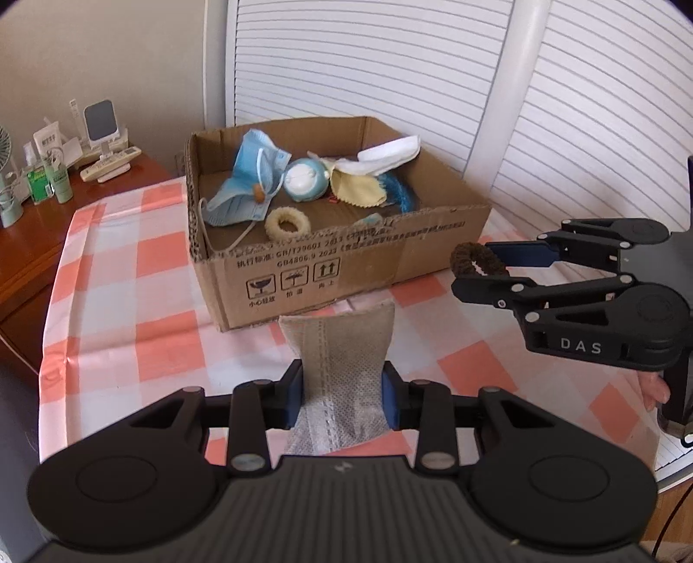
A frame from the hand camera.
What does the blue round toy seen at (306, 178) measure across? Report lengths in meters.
about 0.045 m
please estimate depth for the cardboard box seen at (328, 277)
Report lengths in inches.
about 9.3 in
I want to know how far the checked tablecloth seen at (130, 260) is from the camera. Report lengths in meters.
about 0.270 m
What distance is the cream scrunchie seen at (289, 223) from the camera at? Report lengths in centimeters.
about 30.0 cm
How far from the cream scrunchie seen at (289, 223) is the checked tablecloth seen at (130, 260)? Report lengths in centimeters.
about 16.7 cm
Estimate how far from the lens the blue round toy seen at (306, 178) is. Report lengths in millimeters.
about 300 mm
